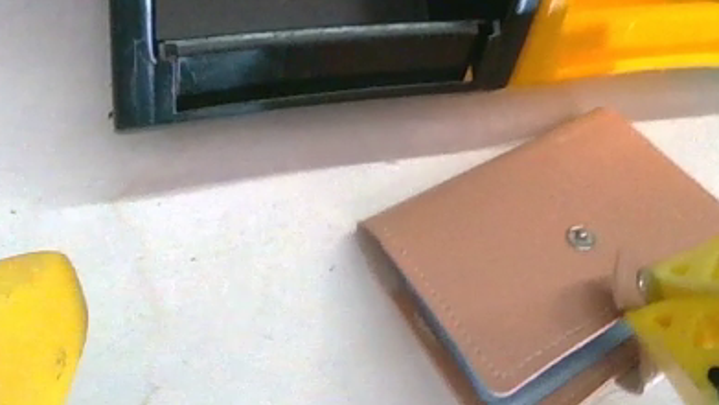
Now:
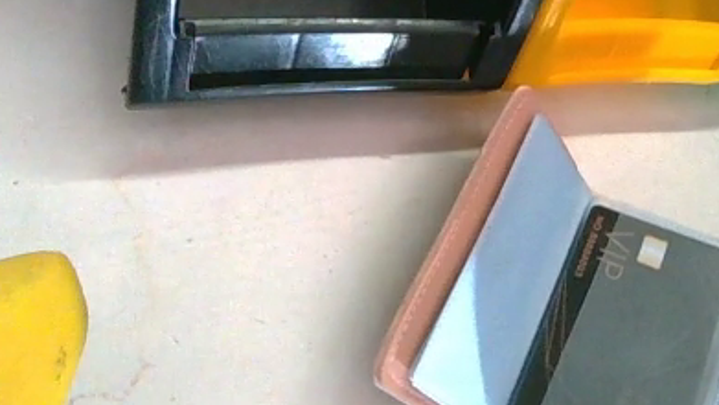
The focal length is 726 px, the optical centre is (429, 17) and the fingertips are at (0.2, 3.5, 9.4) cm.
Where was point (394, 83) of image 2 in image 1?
[392, 90]
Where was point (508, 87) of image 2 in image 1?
[514, 84]
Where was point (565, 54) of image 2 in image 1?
[573, 47]
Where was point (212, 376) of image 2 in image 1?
[223, 395]
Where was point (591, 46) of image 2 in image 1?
[600, 37]
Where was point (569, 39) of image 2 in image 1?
[575, 32]
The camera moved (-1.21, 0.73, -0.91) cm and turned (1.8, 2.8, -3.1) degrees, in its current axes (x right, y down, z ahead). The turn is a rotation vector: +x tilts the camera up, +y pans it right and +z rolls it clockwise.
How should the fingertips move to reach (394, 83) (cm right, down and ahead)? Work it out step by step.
Match in image 1: (392, 90)
Lens distortion: small
Without the rotation = (392, 90) rotated by (-1.8, -2.8, 3.1) degrees = (352, 110)
Parallax in x = 352 − 394 = -42 px
Pixels from centre = 352 − 429 = -77 px
Depth = (focal length × move right − pixels from centre × move ahead) / parallax = (726 × (-1.21) − (-77) × (-0.91)) / (-42) = (-878.46 − 70.07) / (-42) = -948.53 / (-42) = 22.6 cm
Right of the camera = (x − centre x) × depth / focal length = (394 − 429) × 22.6 / 726 = -1.1 cm
Down from the camera = (y − centre y) × depth / focal length = (83 − 17) × 22.6 / 726 = 2.1 cm
From the fingertips = (right, down, depth) − fingertips = (-1.1, 2.1, 22.6) − (0.2, 3.5, 9.4) = (-1.3, -1.4, 13.2) cm
Between the fingers? no
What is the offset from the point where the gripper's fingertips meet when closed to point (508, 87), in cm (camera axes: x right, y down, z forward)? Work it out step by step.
Match in image 1: (514, 84)
Lens distortion: small
Without the rotation = (514, 84) rotated by (-1.8, -2.8, 3.1) degrees = (474, 110)
Parallax in x = 474 − 508 = -34 px
Pixels from centre = 474 − 429 = 45 px
Depth = (focal length × move right − pixels from centre × move ahead) / parallax = (726 × (-1.21) − 45 × (-0.91)) / (-34) = (-878.46 − (-40.95)) / (-34) = -837.51 / (-34) = 24.6 cm
Right of the camera = (x − centre x) × depth / focal length = (508 − 429) × 24.6 / 726 = 2.7 cm
Down from the camera = (y − centre y) × depth / focal length = (87 − 17) × 24.6 / 726 = 2.4 cm
From the fingertips = (right, down, depth) − fingertips = (2.7, 2.4, 24.6) − (0.2, 3.5, 9.4) = (2.5, -1.1, 15.2) cm
Between the fingers? no
